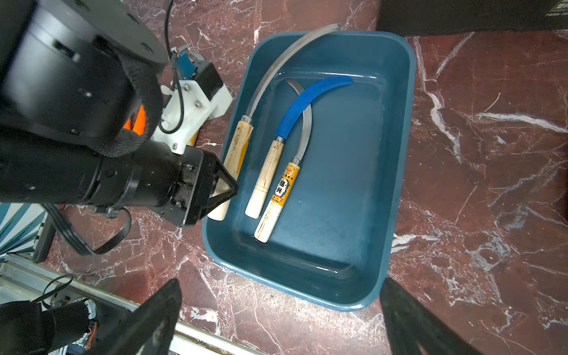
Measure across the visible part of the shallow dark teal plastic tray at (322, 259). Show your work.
Real size ≈ 35.5 cm
Edge pixels: (278, 289), (382, 32)
Size in the image = √((382 − 278)² + (289 − 32)²) = 277 px
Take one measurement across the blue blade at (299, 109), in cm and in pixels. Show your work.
Real size ≈ 14.9 cm
Edge pixels: (276, 130), (341, 75)
Size in the image = √((341 − 276)² + (130 − 75)²) = 85 px
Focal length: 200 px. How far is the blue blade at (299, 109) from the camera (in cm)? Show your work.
Depth = focal length × real size / size in the image = 200 × 14.9 / 85 = 35.1 cm
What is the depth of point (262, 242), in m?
0.33
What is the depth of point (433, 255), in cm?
27.7
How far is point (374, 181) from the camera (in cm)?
30.8
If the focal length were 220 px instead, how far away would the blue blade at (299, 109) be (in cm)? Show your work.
Depth = focal length × real size / size in the image = 220 × 14.9 / 85 = 38.6 cm
